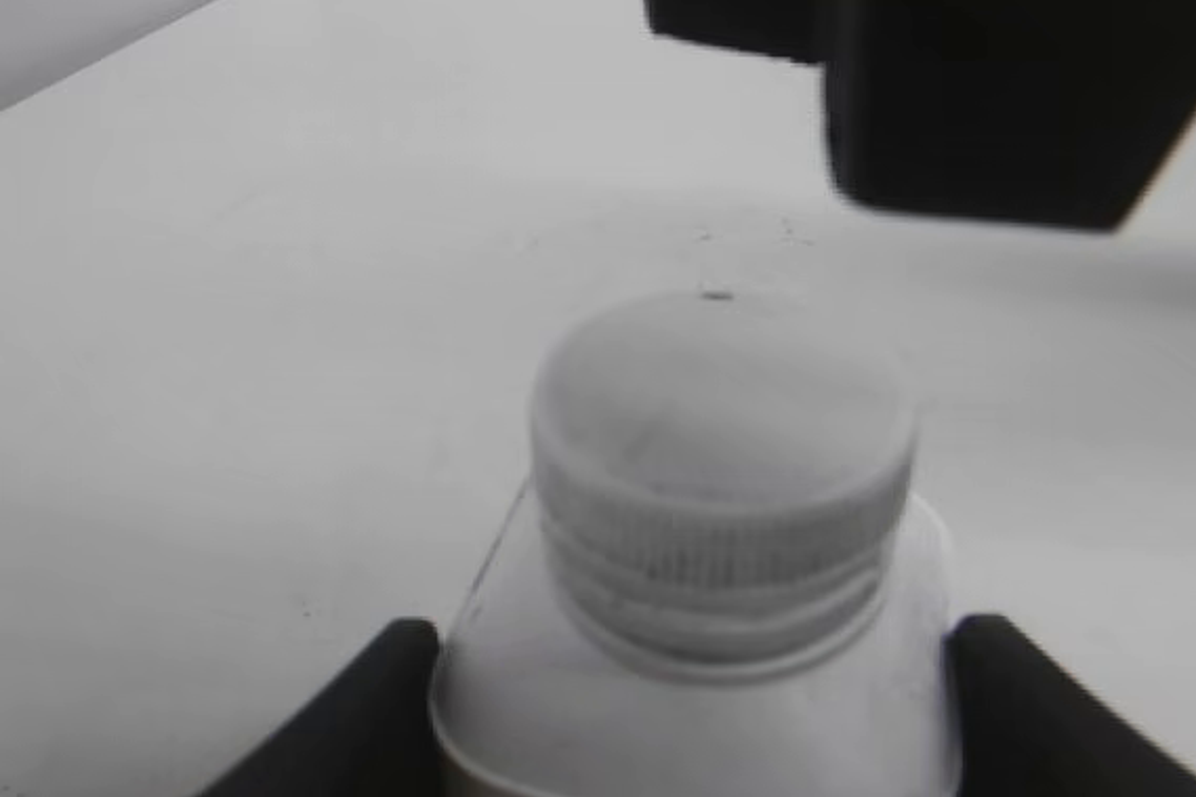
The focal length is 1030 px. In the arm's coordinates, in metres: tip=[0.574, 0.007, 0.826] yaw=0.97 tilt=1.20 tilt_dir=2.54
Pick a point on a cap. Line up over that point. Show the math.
Cap: at (726, 478)
Spot straight below the gripper: (696, 702)
Offset right in the picture ~ 0.003 m
Offset up in the picture ~ -0.001 m
Picture right, in the arm's axes = (cos(yaw), sin(yaw)) = (cos(0.97), sin(0.97)) = (0.565, 0.825)
Picture up, in the arm's axes = (-sin(yaw), cos(yaw)) = (-0.825, 0.565)
Move = offset right * picture right + offset up * picture up = 0.003 * (0.565, 0.825) + (-0.001) * (-0.825, 0.565) = (0.003, 0.002) m
Target = tip + move = (0.574, 0.007) + (0.003, 0.002) = (0.577, 0.009) m
Distance to move = sqrt(0.003**2 + 0.002**2) = 0.004 m
Lined up to begin with (within 0.02 m)? 0.004 < 0.02, so yes
